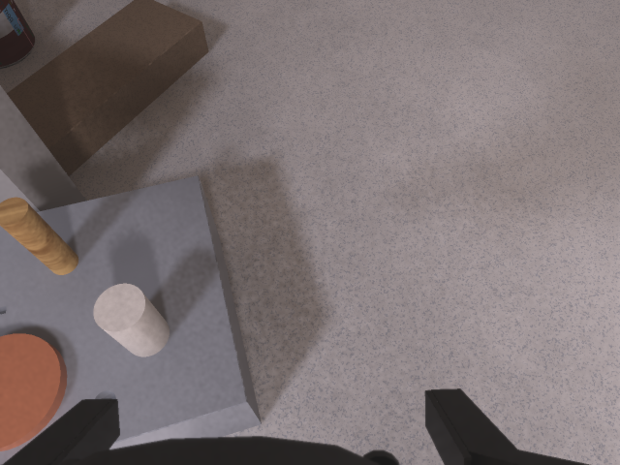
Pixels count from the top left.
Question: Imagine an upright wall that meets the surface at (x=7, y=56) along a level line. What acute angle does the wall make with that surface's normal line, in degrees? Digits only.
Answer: 90

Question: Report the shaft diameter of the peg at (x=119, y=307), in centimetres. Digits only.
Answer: 2.3

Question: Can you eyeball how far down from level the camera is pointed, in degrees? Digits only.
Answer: 60

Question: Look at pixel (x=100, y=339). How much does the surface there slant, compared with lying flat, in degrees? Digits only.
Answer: 0

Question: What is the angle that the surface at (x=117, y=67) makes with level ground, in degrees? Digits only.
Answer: 0

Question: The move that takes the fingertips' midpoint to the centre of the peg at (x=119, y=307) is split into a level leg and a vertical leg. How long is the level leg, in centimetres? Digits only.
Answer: 9.4

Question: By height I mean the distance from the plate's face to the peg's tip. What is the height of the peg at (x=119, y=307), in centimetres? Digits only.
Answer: 4.1

